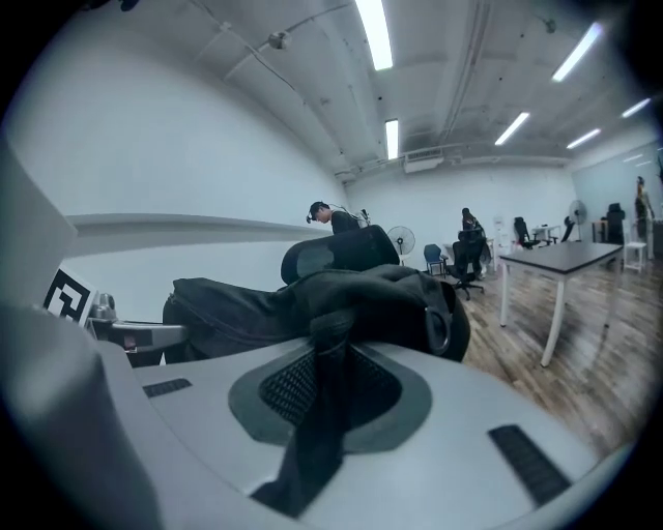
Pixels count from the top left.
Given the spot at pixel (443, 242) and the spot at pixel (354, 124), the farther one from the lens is the spot at pixel (443, 242).
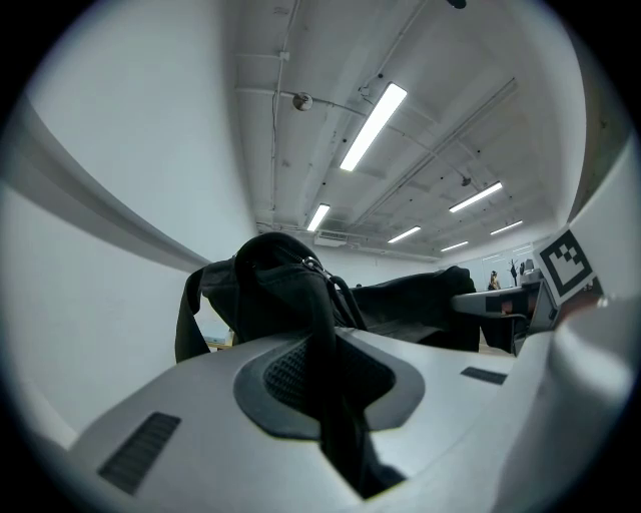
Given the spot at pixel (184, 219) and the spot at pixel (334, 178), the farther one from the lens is the spot at pixel (334, 178).
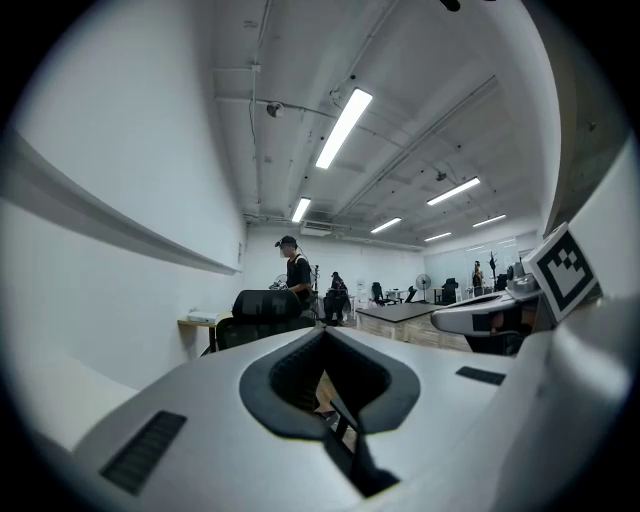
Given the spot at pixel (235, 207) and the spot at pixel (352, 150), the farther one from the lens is the spot at pixel (235, 207).
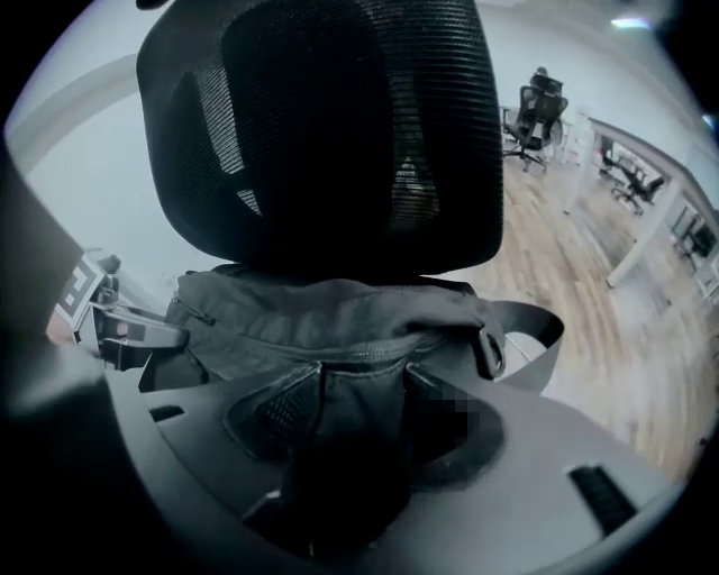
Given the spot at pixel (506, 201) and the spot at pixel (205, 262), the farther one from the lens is the spot at pixel (506, 201).
